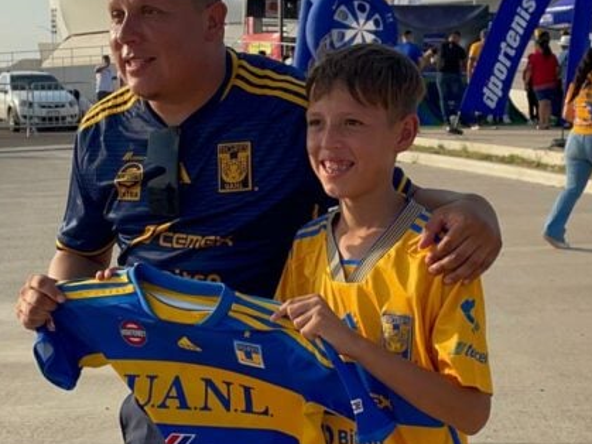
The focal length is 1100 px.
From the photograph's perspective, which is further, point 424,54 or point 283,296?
point 424,54

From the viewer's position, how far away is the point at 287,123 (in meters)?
2.40

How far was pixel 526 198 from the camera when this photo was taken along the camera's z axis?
42.3 feet

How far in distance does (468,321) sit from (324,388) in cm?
30

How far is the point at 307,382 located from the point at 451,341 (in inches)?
11.3

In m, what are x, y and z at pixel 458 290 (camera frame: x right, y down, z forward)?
(0.30, 0.13, 2.04)

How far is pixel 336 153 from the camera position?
2.15 m

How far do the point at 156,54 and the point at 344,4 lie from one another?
1675cm

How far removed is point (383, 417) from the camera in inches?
80.0

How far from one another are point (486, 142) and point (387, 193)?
57.8 ft

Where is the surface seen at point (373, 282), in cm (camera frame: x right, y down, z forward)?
(15, 12, 214)

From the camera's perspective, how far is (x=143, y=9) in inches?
91.9

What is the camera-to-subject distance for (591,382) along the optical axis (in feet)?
18.8

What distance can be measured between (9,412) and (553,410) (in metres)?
2.63

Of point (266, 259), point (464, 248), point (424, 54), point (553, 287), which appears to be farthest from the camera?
point (424, 54)

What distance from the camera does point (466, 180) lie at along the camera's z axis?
15.2 m

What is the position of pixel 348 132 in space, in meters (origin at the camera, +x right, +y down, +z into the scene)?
(0.10, -0.18, 2.15)

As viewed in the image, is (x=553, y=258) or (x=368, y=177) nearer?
(x=368, y=177)

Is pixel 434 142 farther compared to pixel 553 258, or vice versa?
pixel 434 142

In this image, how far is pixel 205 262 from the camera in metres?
2.39

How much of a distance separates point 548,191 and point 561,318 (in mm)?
6595

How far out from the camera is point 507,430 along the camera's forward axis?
500 centimetres

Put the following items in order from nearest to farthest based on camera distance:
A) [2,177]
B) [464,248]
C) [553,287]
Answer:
1. [464,248]
2. [553,287]
3. [2,177]
